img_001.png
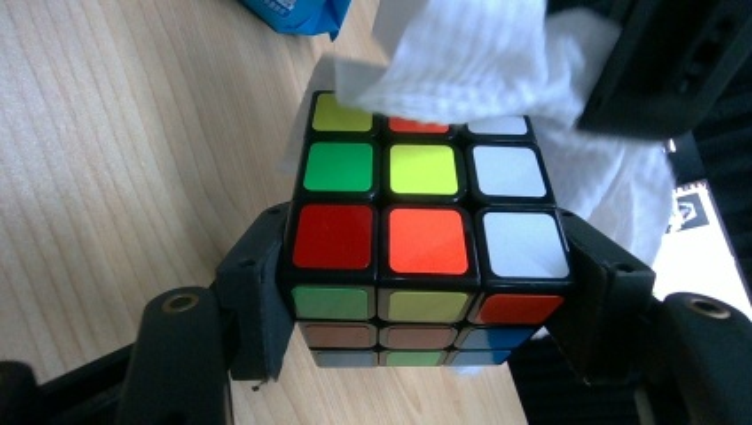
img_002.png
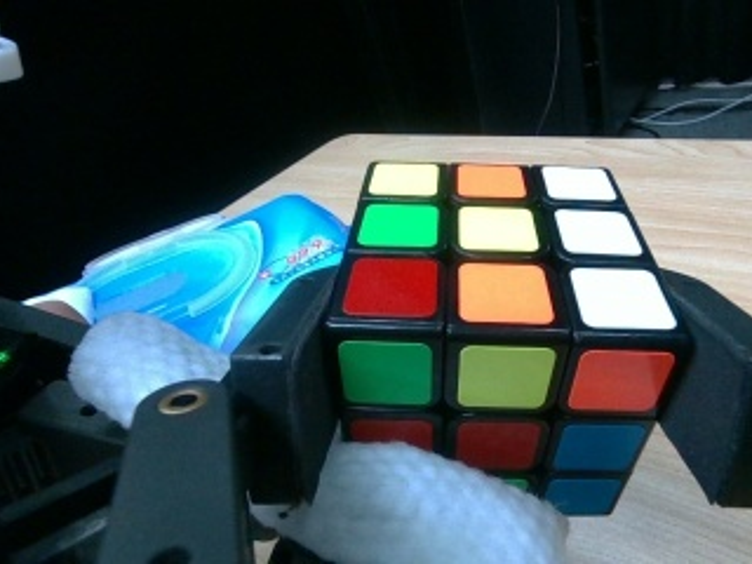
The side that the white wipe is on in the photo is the left.
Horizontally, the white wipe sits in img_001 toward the right.
